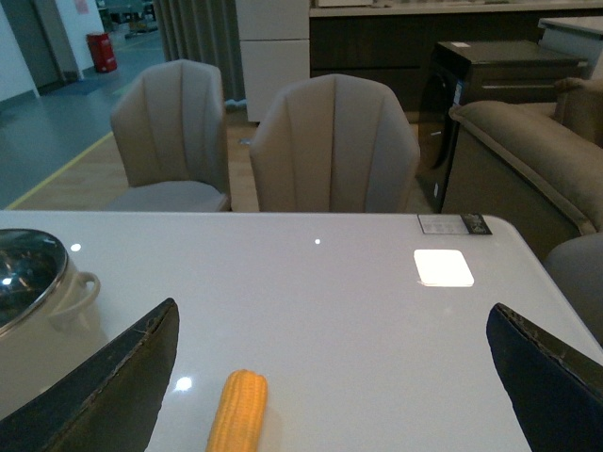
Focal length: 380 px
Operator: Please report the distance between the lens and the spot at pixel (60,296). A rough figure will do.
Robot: 42 centimeters
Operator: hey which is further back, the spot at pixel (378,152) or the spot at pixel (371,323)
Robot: The spot at pixel (378,152)
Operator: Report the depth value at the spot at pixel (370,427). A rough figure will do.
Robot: 42 centimeters
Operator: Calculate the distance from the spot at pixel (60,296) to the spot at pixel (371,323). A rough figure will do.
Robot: 41 centimeters
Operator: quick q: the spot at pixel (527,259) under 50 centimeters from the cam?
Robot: No
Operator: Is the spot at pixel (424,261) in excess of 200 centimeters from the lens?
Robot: No
